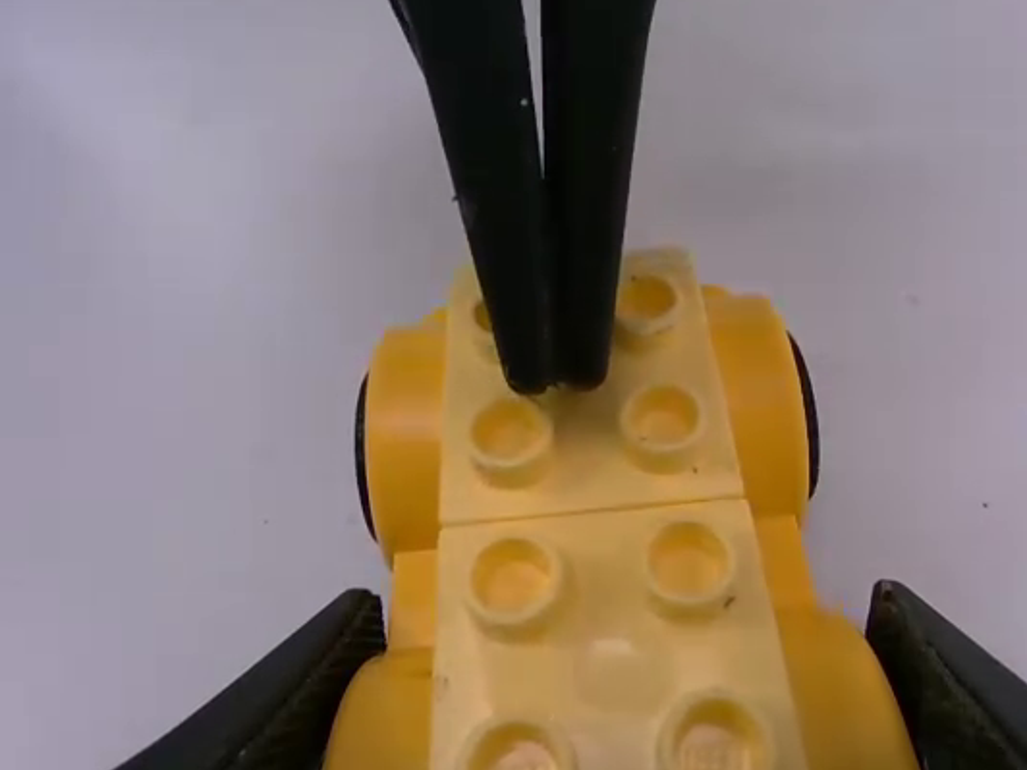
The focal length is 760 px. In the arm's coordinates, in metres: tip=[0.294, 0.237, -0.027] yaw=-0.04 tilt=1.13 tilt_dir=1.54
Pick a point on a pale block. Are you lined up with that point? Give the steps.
Pale block: pixel (587, 458)
Spot straight below the gripper: (623, 631)
Error right in the image ≈ -0.003 m
Error up in the image ≈ 0.009 m
Image right, in the arm's axes = (cos(yaw), sin(yaw)) = (cos(-0.04), sin(-0.04)) = (0.999, -0.040)
Image up, in the arm's axes = (-sin(yaw), cos(yaw)) = (0.040, 0.999)
Move = error right · image right + error up · image up = -0.003 · (0.999, -0.040) + 0.009 · (0.040, 0.999) = (-0.003, 0.009) m
Goal = tip + move = (0.294, 0.237) + (-0.003, 0.009) = (0.291, 0.246) m
Length of the move = √((-0.003)² + 0.009²) = 0.009 m
Lined up (within 0.02 m)? 0.009 < 0.02, so yes
